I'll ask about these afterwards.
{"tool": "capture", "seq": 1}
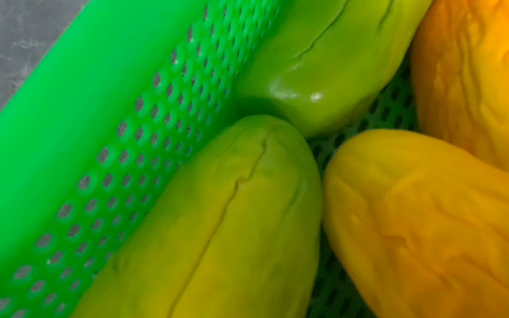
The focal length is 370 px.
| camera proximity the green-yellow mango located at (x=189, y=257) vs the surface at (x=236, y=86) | The green-yellow mango located at (x=189, y=257) |
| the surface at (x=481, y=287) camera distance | 3.7 inches |
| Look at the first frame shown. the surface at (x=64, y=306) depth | 3.7 inches |
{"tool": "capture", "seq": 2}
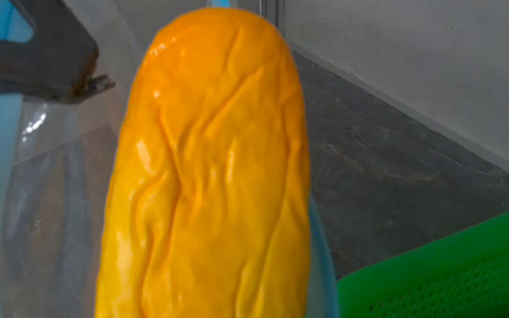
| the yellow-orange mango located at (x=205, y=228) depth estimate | 2.8 inches |
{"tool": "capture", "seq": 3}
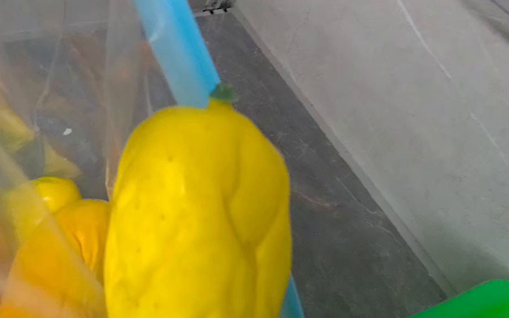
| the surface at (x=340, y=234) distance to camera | 18.0 inches |
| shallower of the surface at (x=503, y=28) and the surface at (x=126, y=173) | The surface at (x=126, y=173) |
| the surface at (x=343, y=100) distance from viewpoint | 21.2 inches |
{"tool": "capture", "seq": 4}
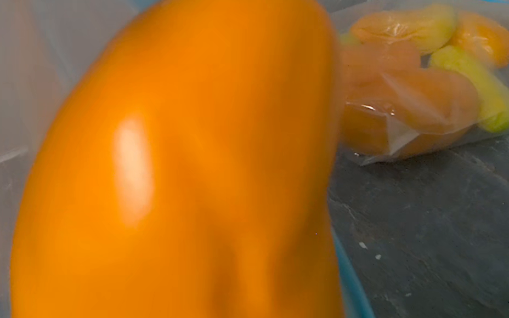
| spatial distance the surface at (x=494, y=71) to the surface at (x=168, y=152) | 19.1 inches |
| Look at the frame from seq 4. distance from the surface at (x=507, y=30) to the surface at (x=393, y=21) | 4.8 inches |
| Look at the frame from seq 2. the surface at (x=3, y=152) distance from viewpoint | 3.3 inches |
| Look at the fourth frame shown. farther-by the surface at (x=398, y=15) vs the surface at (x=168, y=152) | 16.1 inches |
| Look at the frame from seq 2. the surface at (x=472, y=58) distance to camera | 18.2 inches |
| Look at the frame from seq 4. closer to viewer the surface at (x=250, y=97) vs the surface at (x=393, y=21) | The surface at (x=250, y=97) |
